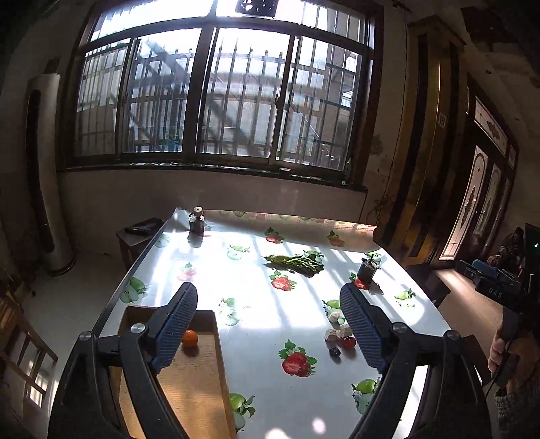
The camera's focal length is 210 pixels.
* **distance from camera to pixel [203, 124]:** 132cm
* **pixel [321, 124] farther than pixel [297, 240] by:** 57cm
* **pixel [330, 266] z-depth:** 68cm
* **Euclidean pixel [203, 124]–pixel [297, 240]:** 112cm
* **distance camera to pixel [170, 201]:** 137cm
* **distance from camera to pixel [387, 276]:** 65cm
